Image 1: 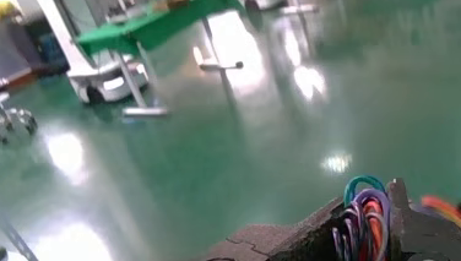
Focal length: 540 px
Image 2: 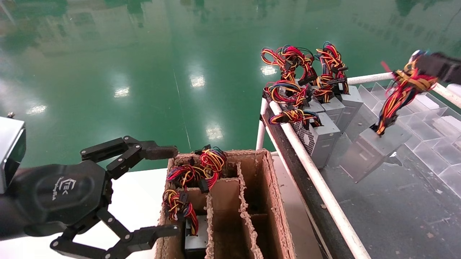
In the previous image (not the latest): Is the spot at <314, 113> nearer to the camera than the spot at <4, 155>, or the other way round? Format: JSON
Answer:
{"estimate": "spot at <314, 113>"}
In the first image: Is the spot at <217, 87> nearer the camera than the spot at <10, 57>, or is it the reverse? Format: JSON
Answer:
{"estimate": "spot at <217, 87>"}
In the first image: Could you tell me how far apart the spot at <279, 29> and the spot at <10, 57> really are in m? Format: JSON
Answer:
{"estimate_m": 2.61}
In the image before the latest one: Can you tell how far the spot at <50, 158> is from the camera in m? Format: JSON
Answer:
{"estimate_m": 4.08}
